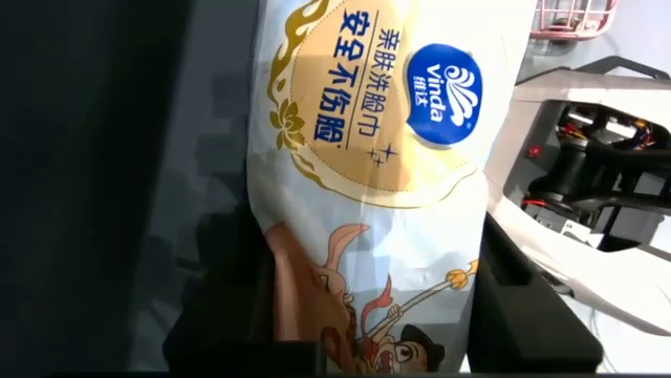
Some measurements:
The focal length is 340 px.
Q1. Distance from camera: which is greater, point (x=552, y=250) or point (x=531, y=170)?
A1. point (x=531, y=170)

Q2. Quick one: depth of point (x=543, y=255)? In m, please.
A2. 0.827

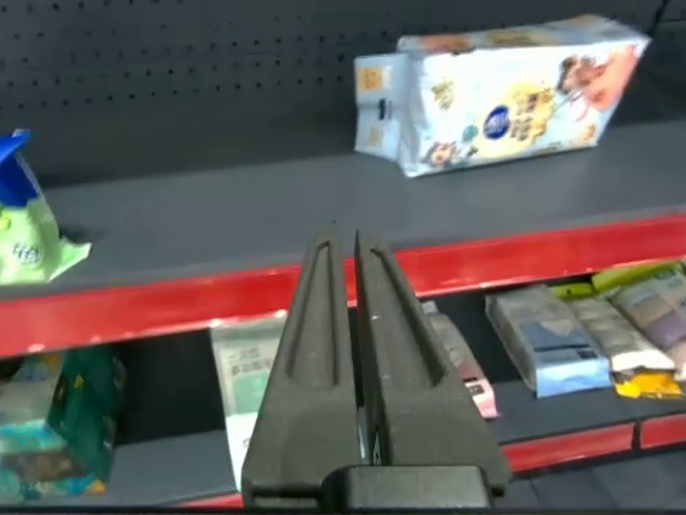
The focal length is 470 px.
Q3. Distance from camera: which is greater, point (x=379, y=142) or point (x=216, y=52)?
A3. point (x=216, y=52)

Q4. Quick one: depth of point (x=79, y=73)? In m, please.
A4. 0.503

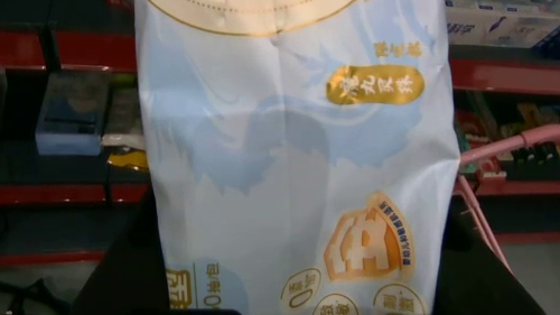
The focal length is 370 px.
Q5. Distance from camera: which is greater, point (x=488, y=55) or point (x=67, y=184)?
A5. point (x=67, y=184)

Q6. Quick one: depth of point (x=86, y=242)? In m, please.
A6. 1.008

